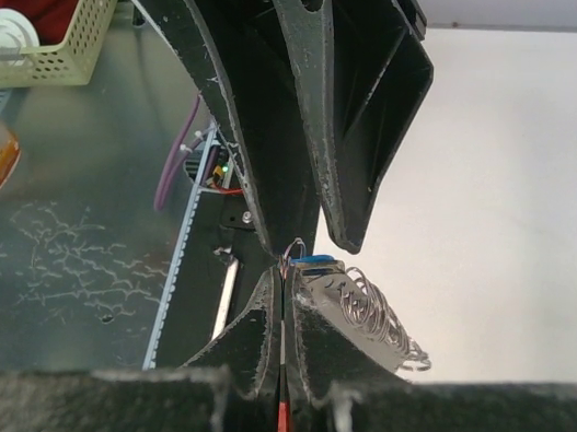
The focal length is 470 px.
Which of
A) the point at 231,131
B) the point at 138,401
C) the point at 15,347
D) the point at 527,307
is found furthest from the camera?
the point at 15,347

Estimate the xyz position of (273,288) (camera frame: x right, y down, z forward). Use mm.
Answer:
(-4, 19, 124)

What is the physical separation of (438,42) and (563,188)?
27.0 cm

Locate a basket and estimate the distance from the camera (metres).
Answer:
[29, 42], 0.689 metres

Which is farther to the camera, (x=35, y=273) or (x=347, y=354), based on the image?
(x=35, y=273)

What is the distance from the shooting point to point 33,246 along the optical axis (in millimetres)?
594

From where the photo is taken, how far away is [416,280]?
522 mm

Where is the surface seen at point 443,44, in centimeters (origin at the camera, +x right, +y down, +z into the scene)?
(21.9, -24.2, 66.9)

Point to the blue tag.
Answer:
(315, 259)

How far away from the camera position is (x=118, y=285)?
21.85 inches

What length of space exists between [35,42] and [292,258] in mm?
694

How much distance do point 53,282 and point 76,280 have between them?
30 mm

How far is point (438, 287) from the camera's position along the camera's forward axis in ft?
1.691

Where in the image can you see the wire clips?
[379,320]

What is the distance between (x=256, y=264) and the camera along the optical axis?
0.548m

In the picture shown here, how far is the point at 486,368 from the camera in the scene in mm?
472

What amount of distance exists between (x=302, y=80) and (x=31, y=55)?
645mm

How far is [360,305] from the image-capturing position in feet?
0.594

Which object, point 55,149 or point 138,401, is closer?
point 138,401

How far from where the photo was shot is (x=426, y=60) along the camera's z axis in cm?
17.4
